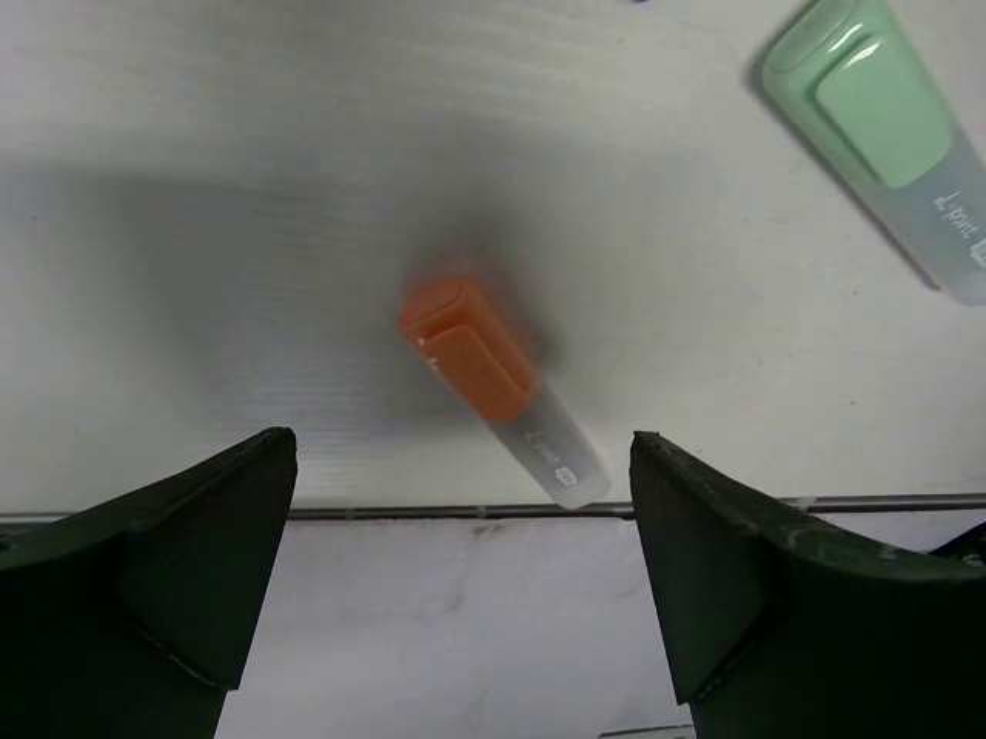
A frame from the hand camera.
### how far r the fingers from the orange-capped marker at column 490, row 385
0.9 inches

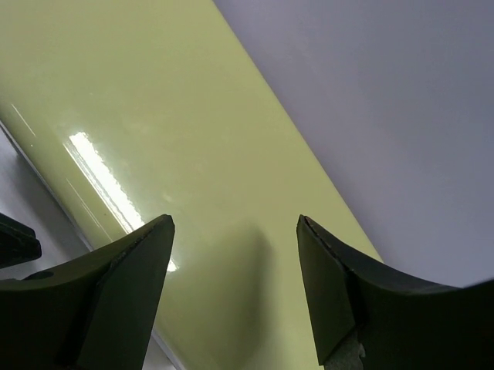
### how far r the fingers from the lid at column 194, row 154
1.8 inches

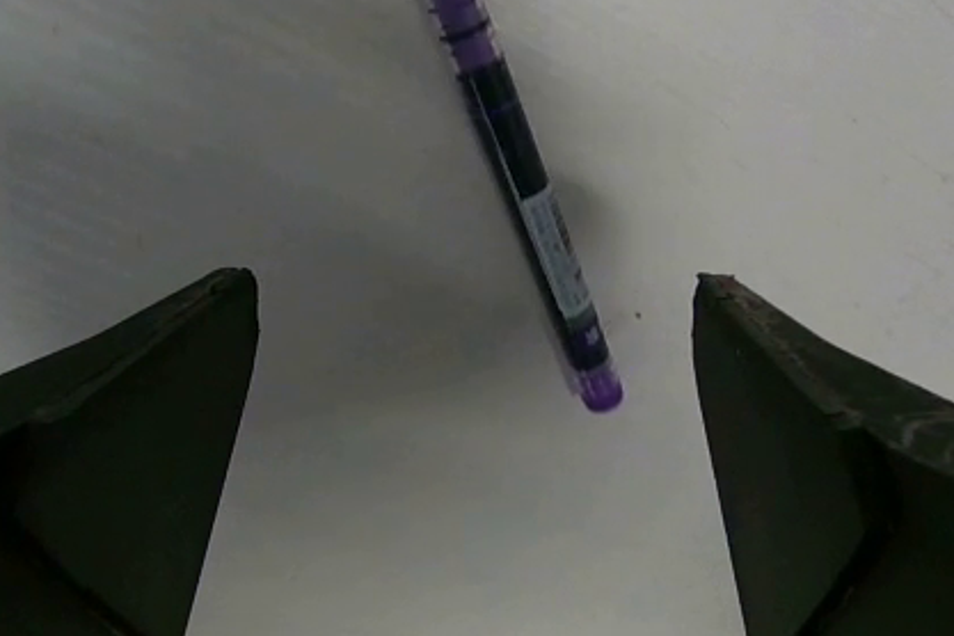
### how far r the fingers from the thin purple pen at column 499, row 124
1.2 inches

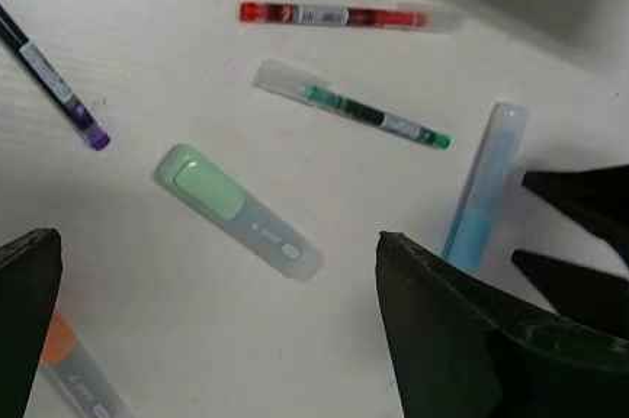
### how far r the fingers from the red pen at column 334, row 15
7.4 inches

